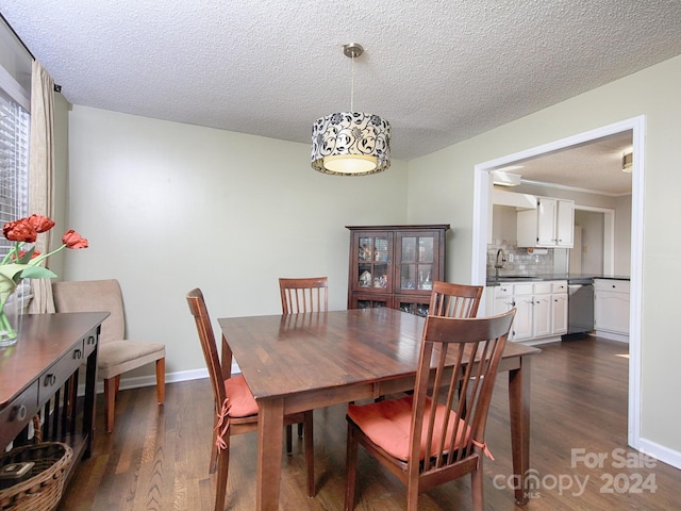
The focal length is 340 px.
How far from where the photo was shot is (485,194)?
3.25m

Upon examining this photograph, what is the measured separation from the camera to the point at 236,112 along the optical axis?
284cm

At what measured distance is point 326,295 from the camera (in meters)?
2.71

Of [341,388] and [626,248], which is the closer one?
[341,388]

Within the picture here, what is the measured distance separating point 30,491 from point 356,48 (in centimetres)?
243

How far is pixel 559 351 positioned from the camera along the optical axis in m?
4.25

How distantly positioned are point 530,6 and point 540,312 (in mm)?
3895

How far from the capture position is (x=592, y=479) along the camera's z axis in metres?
1.82

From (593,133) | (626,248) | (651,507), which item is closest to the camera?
(651,507)

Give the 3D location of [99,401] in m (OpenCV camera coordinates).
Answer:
(-1.89, 1.15, 2.68)

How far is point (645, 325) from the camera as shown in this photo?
81.9 inches

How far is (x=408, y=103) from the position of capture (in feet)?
8.54

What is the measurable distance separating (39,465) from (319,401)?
1.27 meters

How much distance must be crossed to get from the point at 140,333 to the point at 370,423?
2.45 metres

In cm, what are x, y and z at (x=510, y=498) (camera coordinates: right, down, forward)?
(83, 118, 166)

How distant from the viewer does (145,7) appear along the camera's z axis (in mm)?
1642

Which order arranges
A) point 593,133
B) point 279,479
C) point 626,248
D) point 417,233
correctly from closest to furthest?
point 279,479 → point 593,133 → point 417,233 → point 626,248

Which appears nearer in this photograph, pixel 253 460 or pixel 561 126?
pixel 253 460

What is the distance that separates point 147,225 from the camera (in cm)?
302

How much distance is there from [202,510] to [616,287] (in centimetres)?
555

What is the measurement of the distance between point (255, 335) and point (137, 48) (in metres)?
1.78

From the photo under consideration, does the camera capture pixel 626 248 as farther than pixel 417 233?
Yes

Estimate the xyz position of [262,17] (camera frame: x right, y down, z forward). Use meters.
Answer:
(-0.39, -1.17, 1.68)
